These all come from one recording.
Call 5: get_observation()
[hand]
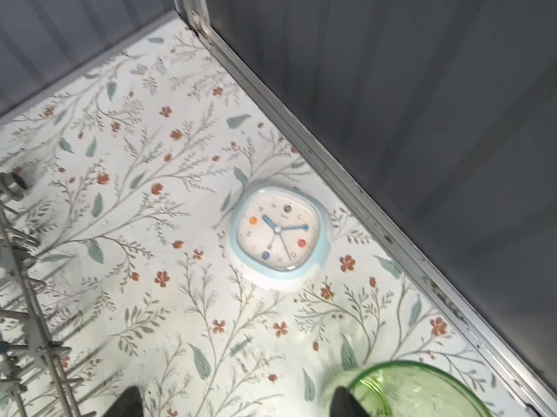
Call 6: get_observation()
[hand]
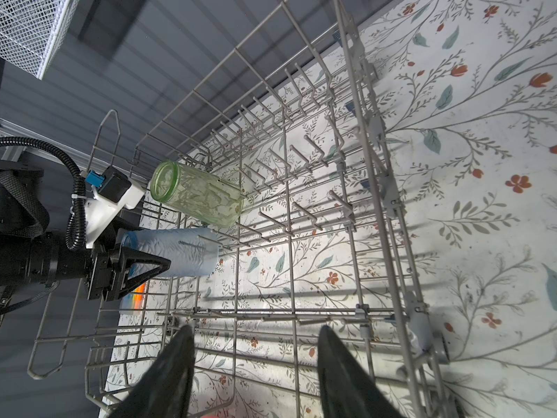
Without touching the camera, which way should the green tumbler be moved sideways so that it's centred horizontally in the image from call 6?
right
